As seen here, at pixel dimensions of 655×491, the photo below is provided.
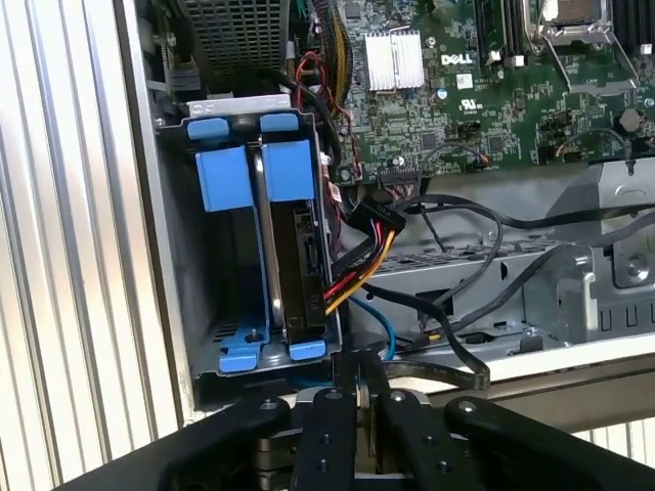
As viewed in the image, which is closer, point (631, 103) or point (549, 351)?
point (549, 351)

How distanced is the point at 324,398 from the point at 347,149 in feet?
0.787

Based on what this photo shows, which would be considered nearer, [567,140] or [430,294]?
[430,294]

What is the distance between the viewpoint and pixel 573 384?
193mm

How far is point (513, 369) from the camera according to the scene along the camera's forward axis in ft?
0.618

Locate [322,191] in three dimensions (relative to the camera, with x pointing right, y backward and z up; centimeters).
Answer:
(-0.3, -20.9, 3.0)

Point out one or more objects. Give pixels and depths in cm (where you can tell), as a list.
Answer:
- black leads (495, 244)
- green board (450, 123): 32.8 cm

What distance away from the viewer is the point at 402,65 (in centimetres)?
31.4

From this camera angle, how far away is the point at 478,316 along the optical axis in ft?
0.803

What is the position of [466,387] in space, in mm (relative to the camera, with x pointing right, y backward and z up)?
(57, -168, -57)

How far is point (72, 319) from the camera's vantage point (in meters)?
0.324

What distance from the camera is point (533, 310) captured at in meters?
0.249

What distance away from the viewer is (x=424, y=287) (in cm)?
25.2

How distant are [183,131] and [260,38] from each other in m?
0.092

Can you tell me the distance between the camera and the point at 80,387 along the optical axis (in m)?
0.328

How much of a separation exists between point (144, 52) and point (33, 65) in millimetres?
201

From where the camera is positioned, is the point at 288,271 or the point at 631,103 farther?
the point at 631,103

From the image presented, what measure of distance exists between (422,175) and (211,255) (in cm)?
17.7
